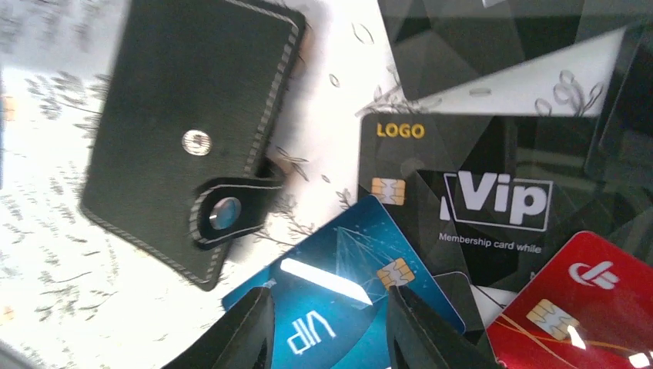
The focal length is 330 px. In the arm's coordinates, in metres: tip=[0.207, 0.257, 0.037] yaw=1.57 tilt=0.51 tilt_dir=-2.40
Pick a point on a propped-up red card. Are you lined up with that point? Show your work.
Propped-up red card: pixel (574, 323)
Spot straight below the gripper: (358, 278)
Offset right in the picture ≈ 0.065 m
Offset up in the picture ≈ -0.006 m
Picture right, in the arm's axes = (cos(yaw), sin(yaw)) = (cos(1.57), sin(1.57)) = (0.001, 1.000)
Picture up, in the arm's axes = (-sin(yaw), cos(yaw)) = (-1.000, 0.001)
Move = offset right × picture right + offset up × picture up = 0.065 × (0.001, 1.000) + (-0.006) × (-1.000, 0.001) = (0.006, 0.065) m
New position = tip + move = (0.207, 0.257) + (0.006, 0.065) = (0.213, 0.322) m
Length of the move = √(0.006² + 0.065²) = 0.065 m
Lined up (within 0.02 m)? 0.065 ≥ 0.02, so no
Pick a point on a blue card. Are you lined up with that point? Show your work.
Blue card: pixel (327, 278)
Spot straight below the gripper: (358, 278)
Offset right in the picture ≈ -0.012 m
Offset up in the picture ≈ -0.002 m
Picture right, in the arm's axes = (cos(yaw), sin(yaw)) = (cos(1.57), sin(1.57)) = (0.001, 1.000)
Picture up, in the arm's axes = (-sin(yaw), cos(yaw)) = (-1.000, 0.001)
Move = offset right × picture right + offset up × picture up = -0.012 × (0.001, 1.000) + (-0.002) × (-1.000, 0.001) = (0.002, -0.012) m
New position = tip + move = (0.207, 0.257) + (0.002, -0.012) = (0.209, 0.245) m
Length of the move = √(0.002² + (-0.012)²) = 0.012 m
Lined up (within 0.02 m)? 0.012 < 0.02, so yes
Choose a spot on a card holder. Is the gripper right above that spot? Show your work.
Card holder: pixel (184, 181)
Spot straight below the gripper: (358, 278)
Offset right in the picture ≈ -0.061 m
Offset up in the picture ≈ 0.035 m
Picture right, in the arm's axes = (cos(yaw), sin(yaw)) = (cos(1.57), sin(1.57)) = (0.001, 1.000)
Picture up, in the arm's axes = (-sin(yaw), cos(yaw)) = (-1.000, 0.001)
Move = offset right × picture right + offset up × picture up = -0.061 × (0.001, 1.000) + 0.035 × (-1.000, 0.001) = (-0.035, -0.061) m
New position = tip + move = (0.207, 0.257) + (-0.035, -0.061) = (0.172, 0.196) m
Length of the move = √((-0.035)² + (-0.061)²) = 0.070 m
Lined up (within 0.02 m)? 0.070 ≥ 0.02, so no
